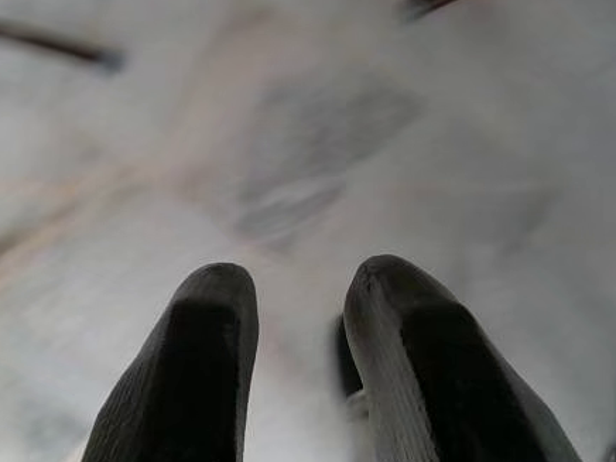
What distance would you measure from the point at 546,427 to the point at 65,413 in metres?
0.687

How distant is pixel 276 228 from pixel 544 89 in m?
0.403

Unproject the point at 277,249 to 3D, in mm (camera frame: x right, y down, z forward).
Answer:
(-35, 21, 656)

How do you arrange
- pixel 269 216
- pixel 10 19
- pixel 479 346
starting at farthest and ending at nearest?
pixel 10 19, pixel 269 216, pixel 479 346

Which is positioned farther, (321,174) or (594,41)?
(594,41)

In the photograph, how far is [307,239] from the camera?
2.151ft

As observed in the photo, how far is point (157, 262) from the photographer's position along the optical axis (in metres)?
0.663

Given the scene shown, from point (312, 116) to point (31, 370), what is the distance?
0.452 meters

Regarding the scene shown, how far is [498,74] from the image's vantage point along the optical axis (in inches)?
30.00

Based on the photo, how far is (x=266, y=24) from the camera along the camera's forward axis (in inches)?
29.50

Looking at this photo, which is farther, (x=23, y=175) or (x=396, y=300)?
(x=23, y=175)

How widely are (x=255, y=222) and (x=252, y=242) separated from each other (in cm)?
2.3

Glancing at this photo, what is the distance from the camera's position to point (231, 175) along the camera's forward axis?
0.677 meters

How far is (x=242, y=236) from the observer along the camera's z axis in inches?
26.00

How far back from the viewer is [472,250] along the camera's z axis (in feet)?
2.189

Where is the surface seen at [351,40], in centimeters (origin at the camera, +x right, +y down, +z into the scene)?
(5.3, -24.1, 74.1)

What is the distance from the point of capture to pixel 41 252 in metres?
0.681

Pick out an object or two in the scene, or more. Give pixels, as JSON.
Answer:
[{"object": "pale tiled floor", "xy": [16, 190]}]
